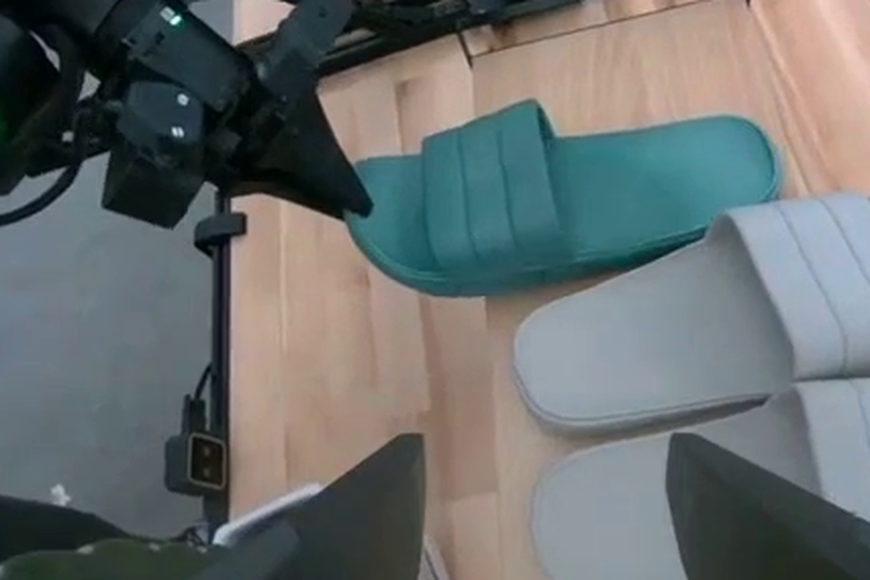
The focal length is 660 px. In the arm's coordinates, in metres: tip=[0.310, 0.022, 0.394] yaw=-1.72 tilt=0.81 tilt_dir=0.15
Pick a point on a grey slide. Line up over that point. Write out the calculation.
Grey slide: at (840, 284)
Where the gripper would land: (661, 567)
Gap right in the image ≈ 0.096 m
Gap up in the image ≈ 0.121 m
Image right, in the arm's axes = (cos(yaw), sin(yaw)) = (cos(-1.72), sin(-1.72)) = (-0.149, -0.989)
Image up, in the arm's axes = (-sin(yaw), cos(yaw)) = (0.989, -0.149)
Move = gap right × image right + gap up × image up = 0.096 × (-0.149, -0.989) + 0.121 × (0.989, -0.149) = (0.105, -0.113) m
Target = tip + move = (0.310, 0.022) + (0.105, -0.113) = (0.415, -0.091) m
Length of the move = √(0.105² + (-0.113)²) = 0.154 m
Already lined up (within 0.02 m)? 0.154 ≥ 0.02, so no
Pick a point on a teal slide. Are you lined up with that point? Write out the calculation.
Teal slide: at (523, 207)
Where the gripper would land: (661, 567)
Gap right in the image ≈ -0.053 m
Gap up in the image ≈ 0.186 m
Image right, in the arm's axes = (cos(yaw), sin(yaw)) = (cos(-1.72), sin(-1.72)) = (-0.149, -0.989)
Image up, in the arm's axes = (-sin(yaw), cos(yaw)) = (0.989, -0.149)
Move = gap right × image right + gap up × image up = -0.053 × (-0.149, -0.989) + 0.186 × (0.989, -0.149) = (0.192, 0.025) m
Target = tip + move = (0.310, 0.022) + (0.192, 0.025) = (0.502, 0.047) m
Length of the move = √(0.192² + 0.025²) = 0.194 m
Lined up (within 0.02 m)? 0.194 ≥ 0.02, so no
